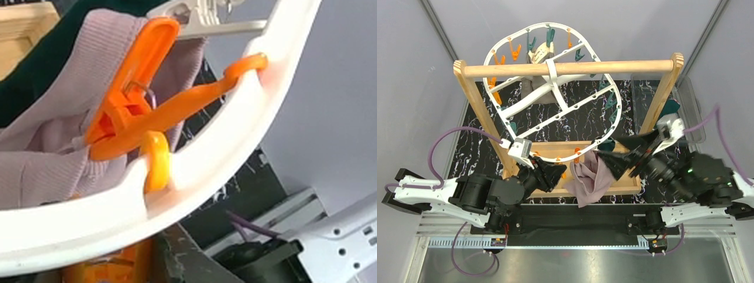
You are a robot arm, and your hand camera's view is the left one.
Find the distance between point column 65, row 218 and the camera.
around 10.0 cm
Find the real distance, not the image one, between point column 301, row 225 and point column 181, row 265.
around 71.9 cm
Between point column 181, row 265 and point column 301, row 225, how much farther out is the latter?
around 69.5 cm
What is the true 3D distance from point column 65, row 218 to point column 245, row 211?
around 65.8 cm
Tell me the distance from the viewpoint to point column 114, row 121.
around 15.4 cm
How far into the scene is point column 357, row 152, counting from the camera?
around 79.4 cm
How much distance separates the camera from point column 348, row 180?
around 81.3 cm
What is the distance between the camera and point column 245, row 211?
around 74.6 cm
